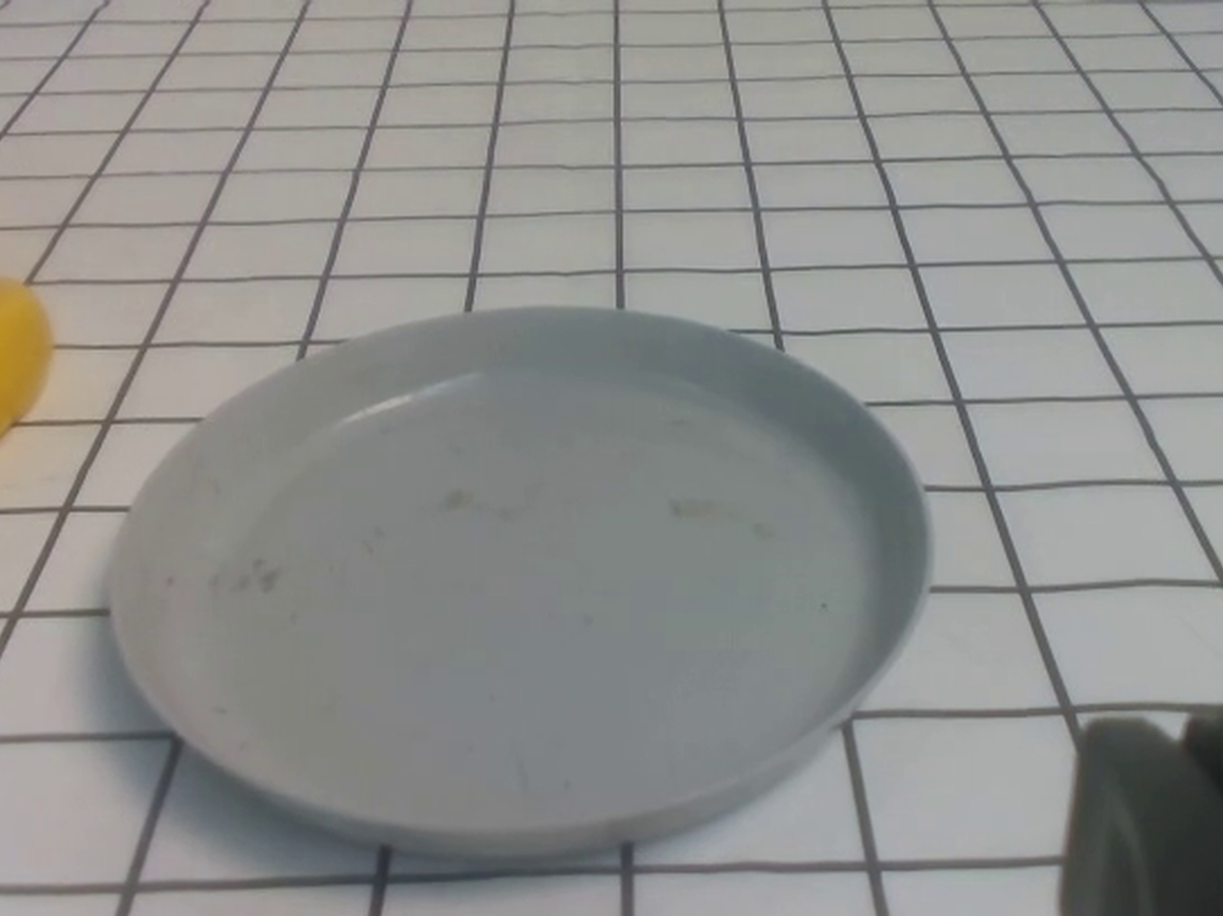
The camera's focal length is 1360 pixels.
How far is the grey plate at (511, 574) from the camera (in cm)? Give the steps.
Physical size ≈ 18.8 cm
Edge pixels: (107, 583), (928, 583)
Apparent size = 928 - 107 = 821 px
Depth = focal length * physical size / apparent size = 1360 * 18.8 / 821 = 31.1 cm
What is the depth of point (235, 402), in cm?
36.2
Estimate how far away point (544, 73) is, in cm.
58.4
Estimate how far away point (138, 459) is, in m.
0.381
